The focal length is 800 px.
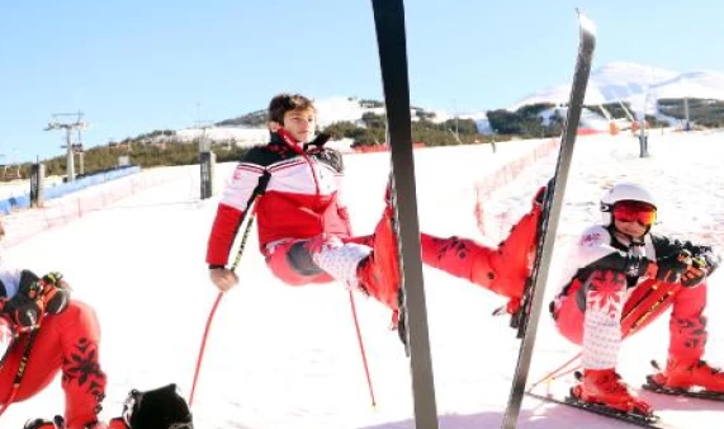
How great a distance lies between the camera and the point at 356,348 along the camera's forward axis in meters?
6.17

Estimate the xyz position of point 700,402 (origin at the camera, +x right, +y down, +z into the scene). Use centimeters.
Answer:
(178, 99, 421)

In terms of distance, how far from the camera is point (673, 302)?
4.33 meters

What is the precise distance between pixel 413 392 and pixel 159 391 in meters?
1.07

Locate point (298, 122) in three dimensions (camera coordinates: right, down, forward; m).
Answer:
(-0.36, -0.53, 4.59)

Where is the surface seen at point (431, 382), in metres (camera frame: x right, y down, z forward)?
(0.27, 0.64, 3.06)

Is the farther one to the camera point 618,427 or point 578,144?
point 578,144

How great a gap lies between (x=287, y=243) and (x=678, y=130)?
5016 centimetres

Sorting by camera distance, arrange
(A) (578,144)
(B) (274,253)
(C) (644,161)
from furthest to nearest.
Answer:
(A) (578,144), (C) (644,161), (B) (274,253)

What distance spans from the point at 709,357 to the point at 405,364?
2.03 meters

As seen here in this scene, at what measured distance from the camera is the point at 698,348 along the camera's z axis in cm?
433

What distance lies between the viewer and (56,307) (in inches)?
128

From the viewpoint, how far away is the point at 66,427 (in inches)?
136

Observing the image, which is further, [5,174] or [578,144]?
[5,174]

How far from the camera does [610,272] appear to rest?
3.88 m

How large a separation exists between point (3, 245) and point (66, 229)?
2312mm

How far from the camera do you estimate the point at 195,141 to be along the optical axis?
6642cm

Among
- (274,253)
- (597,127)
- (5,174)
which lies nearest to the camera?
(274,253)

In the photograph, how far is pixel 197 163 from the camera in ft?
151

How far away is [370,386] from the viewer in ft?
14.7

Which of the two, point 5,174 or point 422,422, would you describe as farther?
point 5,174

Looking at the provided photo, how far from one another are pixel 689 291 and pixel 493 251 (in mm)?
1447

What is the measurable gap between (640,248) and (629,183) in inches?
13.5
